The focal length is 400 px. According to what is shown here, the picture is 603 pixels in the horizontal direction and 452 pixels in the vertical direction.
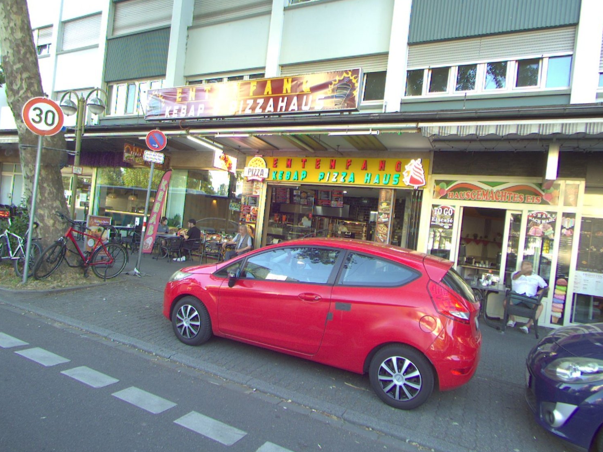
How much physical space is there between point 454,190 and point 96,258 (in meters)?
7.57

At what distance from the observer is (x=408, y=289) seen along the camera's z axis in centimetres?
392

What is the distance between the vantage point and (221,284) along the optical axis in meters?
4.61

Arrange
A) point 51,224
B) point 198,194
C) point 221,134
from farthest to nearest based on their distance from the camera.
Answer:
1. point 198,194
2. point 221,134
3. point 51,224

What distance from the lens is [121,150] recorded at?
1382cm

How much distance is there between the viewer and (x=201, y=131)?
9599mm

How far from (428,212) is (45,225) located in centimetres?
784

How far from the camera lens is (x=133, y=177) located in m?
18.6

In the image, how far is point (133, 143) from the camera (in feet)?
37.6

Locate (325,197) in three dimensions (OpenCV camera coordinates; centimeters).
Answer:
(81, -94, 1404)

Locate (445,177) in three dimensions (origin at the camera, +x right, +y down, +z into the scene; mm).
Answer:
(3175, -1032, 9243)

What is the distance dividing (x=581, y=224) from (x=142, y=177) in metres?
16.2

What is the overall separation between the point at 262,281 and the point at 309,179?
6.51m

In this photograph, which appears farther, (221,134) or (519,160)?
(221,134)

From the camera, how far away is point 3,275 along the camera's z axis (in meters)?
6.58

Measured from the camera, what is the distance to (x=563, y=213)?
326 inches

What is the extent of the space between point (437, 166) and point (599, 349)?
20.9 ft

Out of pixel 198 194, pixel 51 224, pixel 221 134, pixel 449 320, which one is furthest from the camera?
pixel 198 194

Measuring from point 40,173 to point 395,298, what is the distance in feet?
20.1

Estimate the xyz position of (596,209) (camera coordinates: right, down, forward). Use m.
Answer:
(5.99, -0.31, 8.66)

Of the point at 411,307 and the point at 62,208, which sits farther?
the point at 62,208

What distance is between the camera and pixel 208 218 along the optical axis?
1416 cm

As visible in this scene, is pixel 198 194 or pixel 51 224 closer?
pixel 51 224
